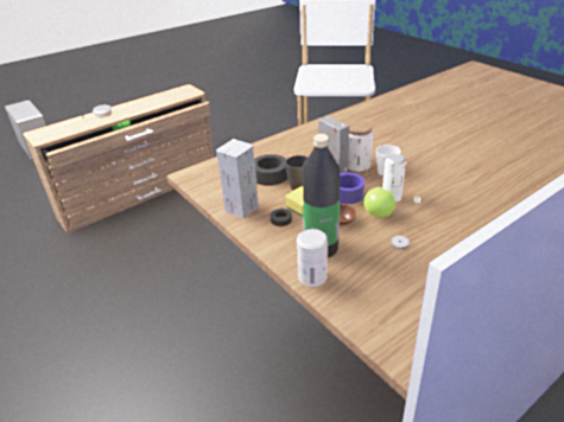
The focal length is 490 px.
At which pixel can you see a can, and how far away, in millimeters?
[312,257], 1067 millimeters

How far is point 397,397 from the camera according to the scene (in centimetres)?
163.9

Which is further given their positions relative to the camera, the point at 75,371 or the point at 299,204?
the point at 75,371

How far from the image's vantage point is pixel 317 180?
1.07 metres

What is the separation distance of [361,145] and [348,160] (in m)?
0.07

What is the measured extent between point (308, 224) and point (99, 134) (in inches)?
65.26

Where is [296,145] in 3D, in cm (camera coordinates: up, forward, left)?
(22.9, 168.5, -5.1)

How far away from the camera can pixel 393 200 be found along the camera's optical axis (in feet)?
4.23

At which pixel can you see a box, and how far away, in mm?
(238, 178), 1272 mm

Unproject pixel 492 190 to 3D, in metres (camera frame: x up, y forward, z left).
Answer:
(0.062, 1.405, -0.616)

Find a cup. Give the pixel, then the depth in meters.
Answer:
(293,172), 1.400 meters

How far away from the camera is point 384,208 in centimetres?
127.9

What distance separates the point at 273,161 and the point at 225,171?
0.28 meters

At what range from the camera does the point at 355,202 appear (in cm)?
138.2

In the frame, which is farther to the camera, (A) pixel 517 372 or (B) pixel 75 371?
(B) pixel 75 371

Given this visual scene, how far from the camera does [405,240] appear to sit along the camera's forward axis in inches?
48.25

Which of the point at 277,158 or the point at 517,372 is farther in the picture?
the point at 277,158

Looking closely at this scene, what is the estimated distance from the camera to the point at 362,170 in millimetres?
1515

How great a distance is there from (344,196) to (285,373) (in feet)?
2.43

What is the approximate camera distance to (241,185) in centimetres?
129.1
